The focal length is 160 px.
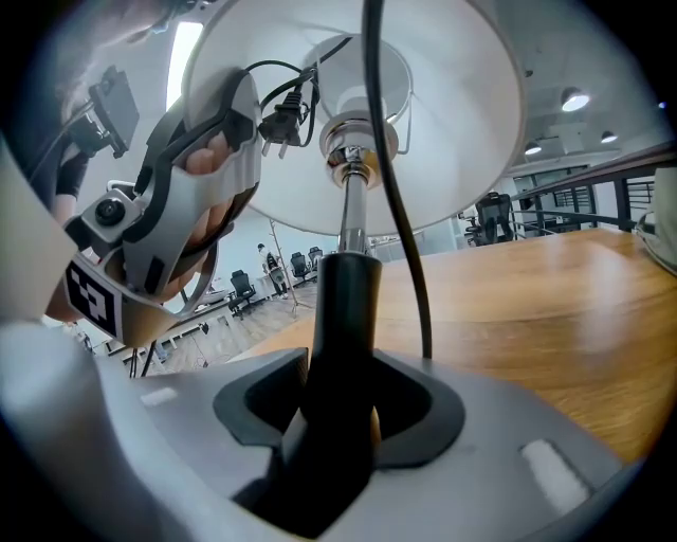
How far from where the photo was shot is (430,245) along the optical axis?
133.94 inches

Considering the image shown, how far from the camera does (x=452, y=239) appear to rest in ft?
10.800

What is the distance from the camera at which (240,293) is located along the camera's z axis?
397.2cm

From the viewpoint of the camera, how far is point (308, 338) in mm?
312

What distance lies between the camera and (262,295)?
4336 millimetres

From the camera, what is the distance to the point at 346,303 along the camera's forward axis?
7.5 centimetres

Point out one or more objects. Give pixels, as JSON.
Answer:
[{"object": "plug", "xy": [280, 122]}]
